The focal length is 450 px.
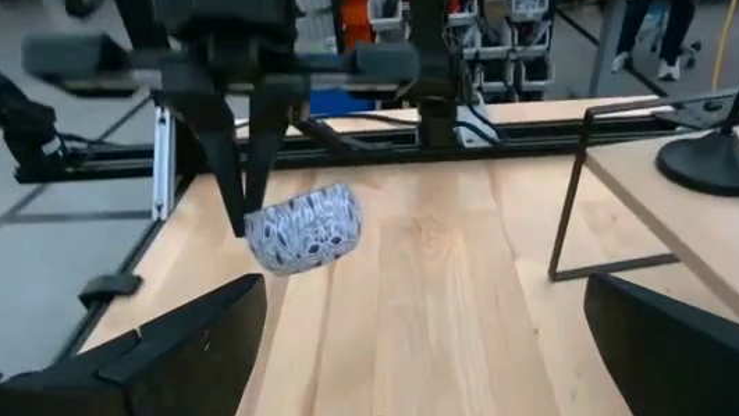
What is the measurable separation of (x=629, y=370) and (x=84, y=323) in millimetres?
506

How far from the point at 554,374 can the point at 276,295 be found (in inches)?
10.57

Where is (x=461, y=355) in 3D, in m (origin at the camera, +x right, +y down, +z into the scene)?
(0.079, 0.126, 0.379)

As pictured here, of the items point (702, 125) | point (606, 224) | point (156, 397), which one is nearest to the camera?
point (156, 397)

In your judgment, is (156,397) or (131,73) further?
(131,73)

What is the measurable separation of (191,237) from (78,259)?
1.810m

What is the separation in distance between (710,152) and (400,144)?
0.420 m

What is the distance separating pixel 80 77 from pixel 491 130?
0.542 meters

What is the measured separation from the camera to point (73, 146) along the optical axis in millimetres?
732

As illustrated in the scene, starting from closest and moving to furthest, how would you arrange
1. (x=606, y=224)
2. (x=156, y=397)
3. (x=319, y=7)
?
(x=156, y=397)
(x=606, y=224)
(x=319, y=7)

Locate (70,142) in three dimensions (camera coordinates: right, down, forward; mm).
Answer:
(-482, -105, 731)

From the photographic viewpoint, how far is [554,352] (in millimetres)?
372

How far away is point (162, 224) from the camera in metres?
0.582

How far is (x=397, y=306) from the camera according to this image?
0.431 metres

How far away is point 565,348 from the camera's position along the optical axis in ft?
1.227

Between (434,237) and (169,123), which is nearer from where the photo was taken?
(434,237)

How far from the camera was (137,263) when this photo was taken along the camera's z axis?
20.45 inches

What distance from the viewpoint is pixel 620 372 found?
0.301 feet

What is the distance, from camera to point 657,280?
0.425 m

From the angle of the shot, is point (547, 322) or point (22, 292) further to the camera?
point (22, 292)

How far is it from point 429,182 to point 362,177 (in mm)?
94

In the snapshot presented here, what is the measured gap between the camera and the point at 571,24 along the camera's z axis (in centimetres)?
374.0

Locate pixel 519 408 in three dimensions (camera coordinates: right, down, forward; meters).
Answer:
(0.114, 0.152, 0.335)
